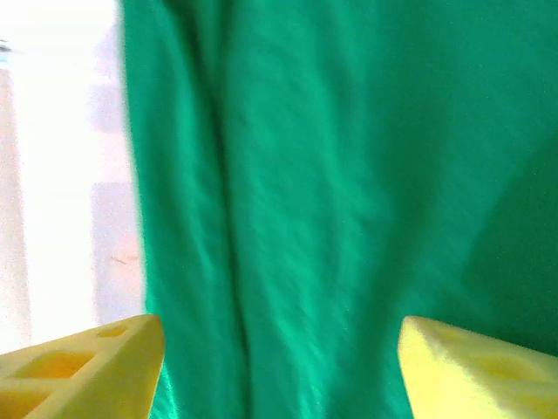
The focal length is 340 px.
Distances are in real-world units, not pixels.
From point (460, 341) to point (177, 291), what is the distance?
0.13m

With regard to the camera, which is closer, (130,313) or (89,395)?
(89,395)

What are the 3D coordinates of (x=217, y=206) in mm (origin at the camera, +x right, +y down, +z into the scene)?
(-26, -1, 151)

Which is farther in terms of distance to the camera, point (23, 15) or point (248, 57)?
point (23, 15)

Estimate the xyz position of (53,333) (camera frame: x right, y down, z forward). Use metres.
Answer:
(-0.315, 0.174, 0.478)

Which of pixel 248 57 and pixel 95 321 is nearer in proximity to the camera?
pixel 248 57

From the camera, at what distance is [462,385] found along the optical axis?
0.06 meters

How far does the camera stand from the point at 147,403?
0.09m

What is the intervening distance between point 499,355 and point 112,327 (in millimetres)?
87

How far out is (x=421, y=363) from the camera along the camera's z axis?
81 millimetres

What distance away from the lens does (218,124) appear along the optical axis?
0.15m

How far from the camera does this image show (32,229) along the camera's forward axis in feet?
1.75

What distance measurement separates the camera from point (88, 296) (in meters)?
0.35

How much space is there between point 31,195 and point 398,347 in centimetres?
59.3

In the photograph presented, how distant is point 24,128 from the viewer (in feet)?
1.71

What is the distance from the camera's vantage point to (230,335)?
0.15 metres

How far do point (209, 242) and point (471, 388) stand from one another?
0.12 metres
